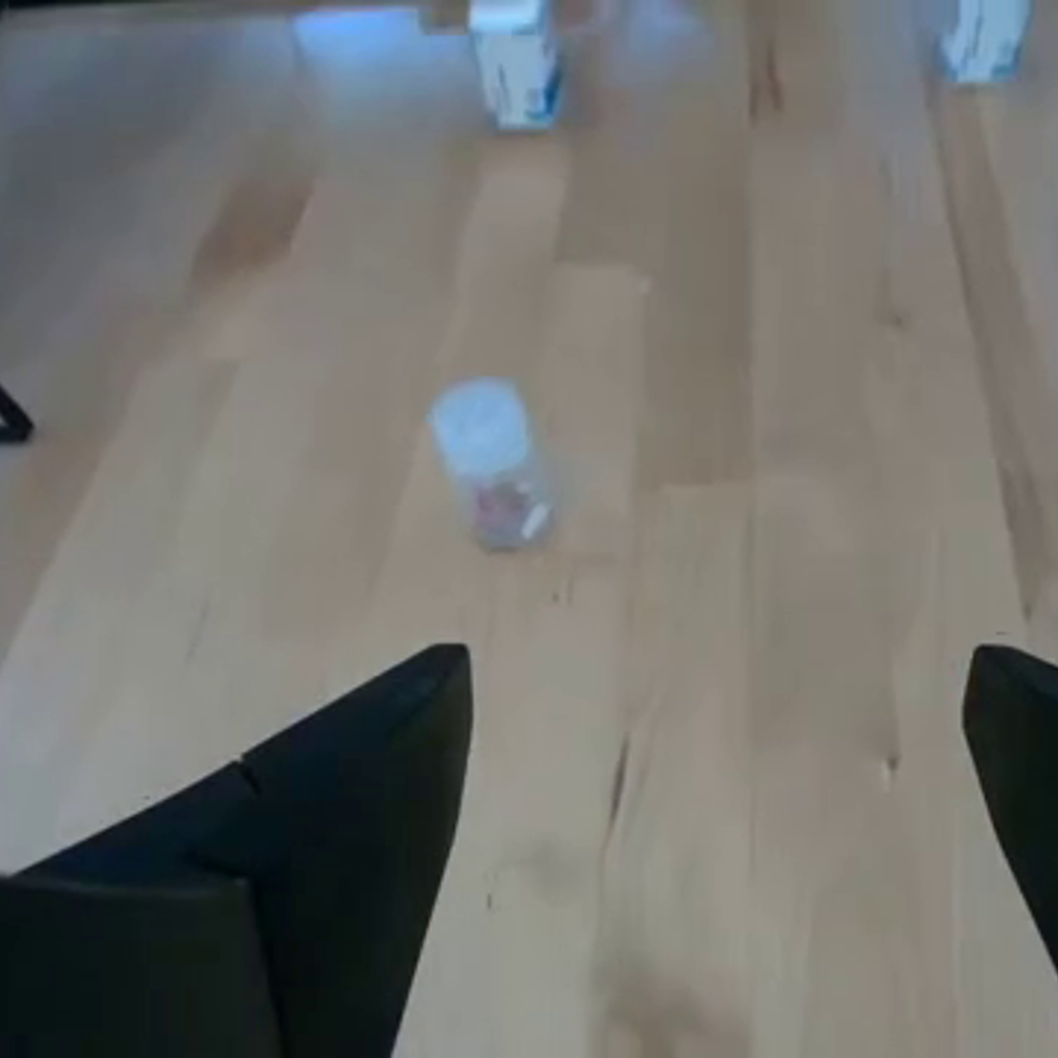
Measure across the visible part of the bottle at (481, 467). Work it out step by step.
Physical size ~ 3.0 cm
Endpoints: (451, 478), (534, 449)
Size in pixels = sqrt((534 - 451)**2 + (478 - 449)**2) = 88 px
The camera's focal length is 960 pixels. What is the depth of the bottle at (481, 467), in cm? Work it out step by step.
Depth = focal length * physical size / size in pixels = 960 * 3.0 / 88 = 32.7 cm
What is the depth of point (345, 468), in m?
0.398
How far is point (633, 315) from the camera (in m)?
0.433
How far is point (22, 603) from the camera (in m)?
0.374
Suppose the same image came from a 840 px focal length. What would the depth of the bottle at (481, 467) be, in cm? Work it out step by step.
Depth = focal length * physical size / size in pixels = 840 * 3.0 / 88 = 28.6 cm
